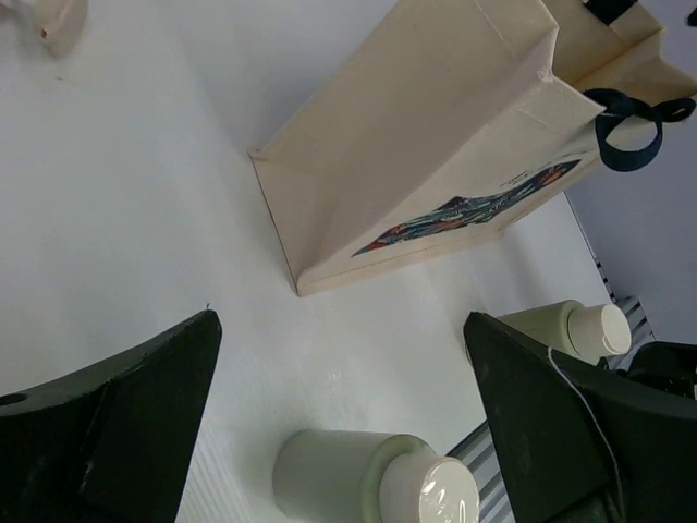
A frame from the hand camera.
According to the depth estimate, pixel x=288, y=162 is 37.4 centimeters from the camera.
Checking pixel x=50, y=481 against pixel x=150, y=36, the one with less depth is pixel x=50, y=481.
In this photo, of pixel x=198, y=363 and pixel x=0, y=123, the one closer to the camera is pixel x=198, y=363.
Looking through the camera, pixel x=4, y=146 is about 29.0 centimeters away.
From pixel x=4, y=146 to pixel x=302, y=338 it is 26.0 centimeters.
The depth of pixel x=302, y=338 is 37.9 centimeters.
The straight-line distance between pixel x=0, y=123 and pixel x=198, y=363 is 28.9 centimeters.
